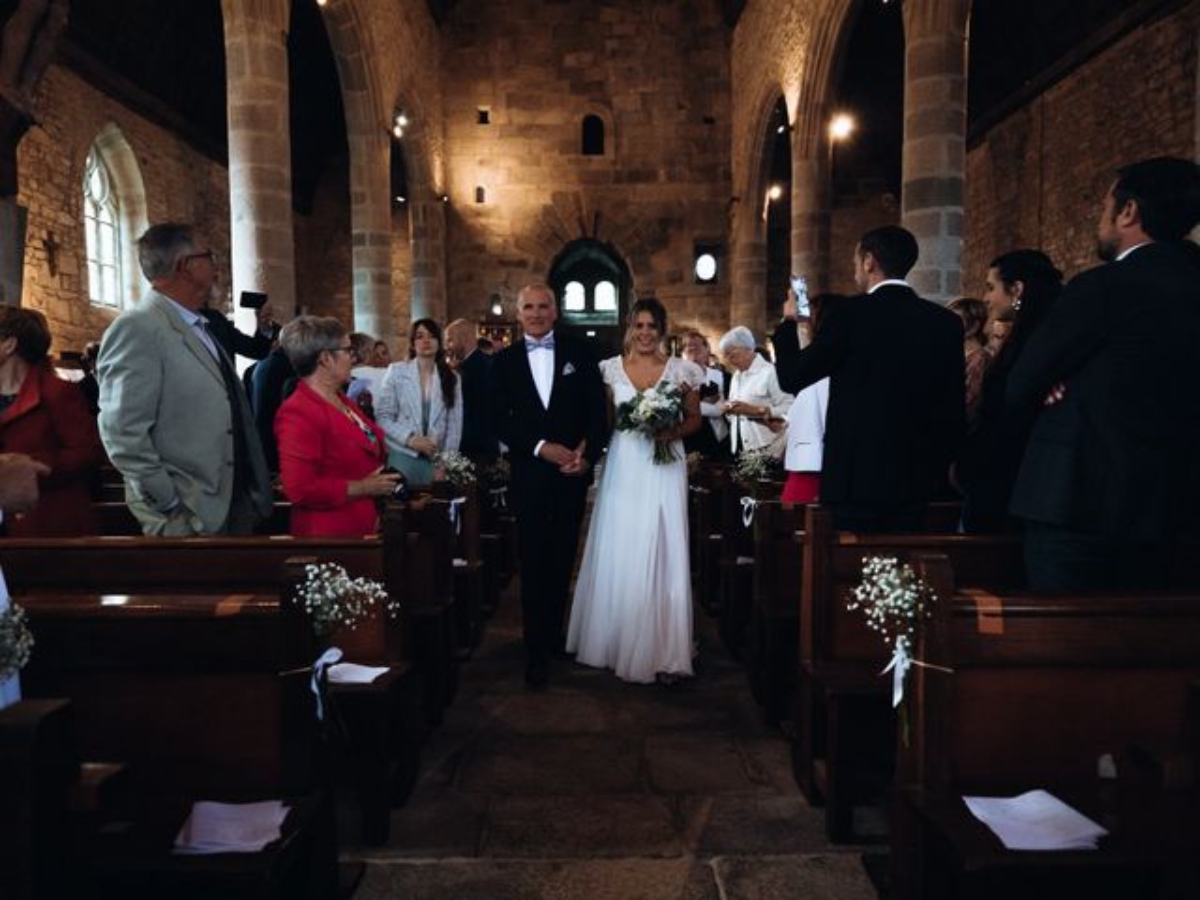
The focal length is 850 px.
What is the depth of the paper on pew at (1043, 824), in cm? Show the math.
Endpoints: (962, 798), (1106, 834)
Real size ≈ 28.5 cm
Size in pixels = √((1106 − 962)² + (834 − 798)²) = 148 px
Depth = focal length × real size ÷ size in pixels = 850 × 28.5 ÷ 148 = 163.7 cm
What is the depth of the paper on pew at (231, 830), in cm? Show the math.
Endpoints: (181, 828), (282, 826)
Real size ≈ 19.8 cm
Size in pixels = √((282 − 181)² + (828 − 826)²) = 101 px
Depth = focal length × real size ÷ size in pixels = 850 × 19.8 ÷ 101 = 166.6 cm
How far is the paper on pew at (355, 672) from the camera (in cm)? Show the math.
Endpoints: (327, 669), (389, 671)
Real size ≈ 18.0 cm
Size in pixels = √((389 − 327)² + (671 − 669)²) = 62 px
Depth = focal length × real size ÷ size in pixels = 850 × 18.0 ÷ 62 = 246.8 cm
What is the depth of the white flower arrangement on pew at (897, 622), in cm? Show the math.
Endpoints: (930, 585), (892, 707)
Real size ≈ 26.9 cm
Size in pixels = √((930 − 892)² + (707 − 585)²) = 128 px
Depth = focal length × real size ÷ size in pixels = 850 × 26.9 ÷ 128 = 178.6 cm
